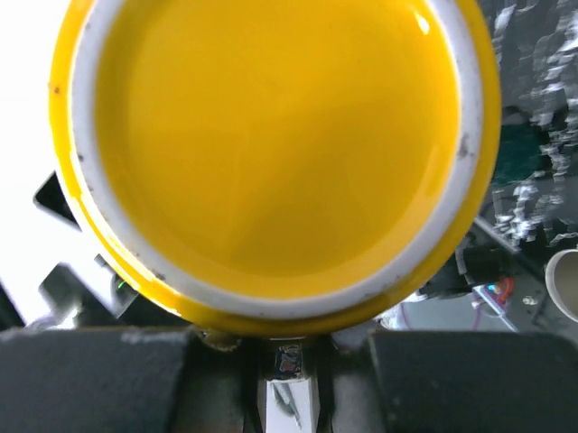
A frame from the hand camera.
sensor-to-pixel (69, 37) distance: 6.8 centimeters
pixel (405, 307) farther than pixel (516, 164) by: 48.8 centimeters
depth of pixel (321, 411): 6.5 centimeters
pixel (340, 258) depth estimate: 7.6 centimeters
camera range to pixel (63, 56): 6.8 centimeters
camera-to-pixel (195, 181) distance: 7.5 centimeters
